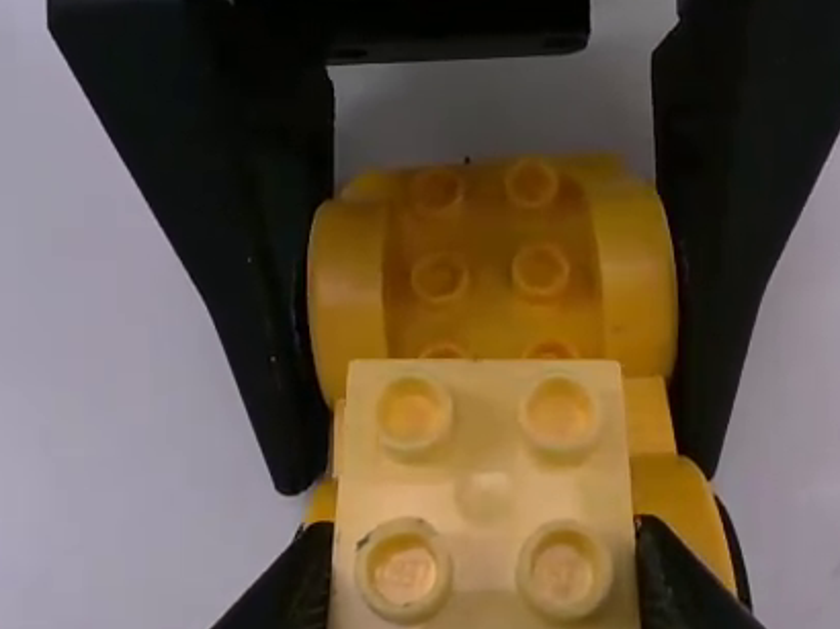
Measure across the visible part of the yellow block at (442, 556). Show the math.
Real size ≈ 3.1 cm
Edges: (334, 556), (632, 556)
Size in pixels = 632 - 334 = 298 px
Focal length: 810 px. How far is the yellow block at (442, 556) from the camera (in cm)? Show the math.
Depth = focal length × real size / size in pixels = 810 × 3.1 / 298 = 8.4 cm
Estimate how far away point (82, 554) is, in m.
0.132
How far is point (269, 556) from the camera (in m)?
0.131
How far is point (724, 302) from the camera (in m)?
0.108
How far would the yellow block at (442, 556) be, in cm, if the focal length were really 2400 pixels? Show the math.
Depth = focal length × real size / size in pixels = 2400 × 3.1 / 298 = 25.0 cm
